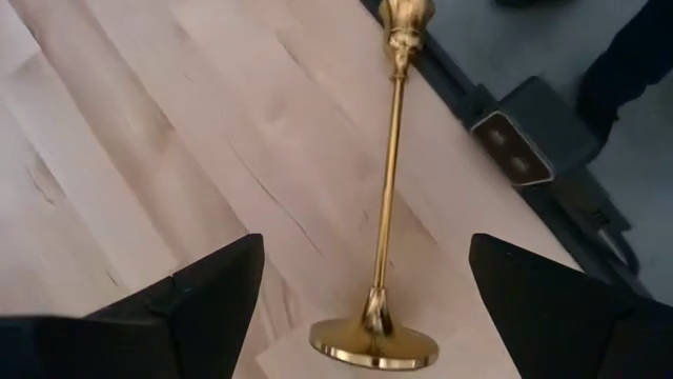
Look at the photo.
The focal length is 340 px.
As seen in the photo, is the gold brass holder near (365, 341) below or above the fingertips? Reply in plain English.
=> The gold brass holder near (365, 341) appears below the fingertips in the photo.
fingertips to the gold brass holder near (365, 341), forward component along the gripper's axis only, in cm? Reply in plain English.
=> Projected onto the approach axis, the distance from the fingertips to the gold brass holder near (365, 341) comes to 3.1 centimetres.
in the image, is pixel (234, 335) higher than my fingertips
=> No.
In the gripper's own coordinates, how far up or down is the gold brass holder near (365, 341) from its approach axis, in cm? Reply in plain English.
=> In the gripper frame, the vertical correction needed to align with the gold brass holder near (365, 341) is 6.6 centimetres down.
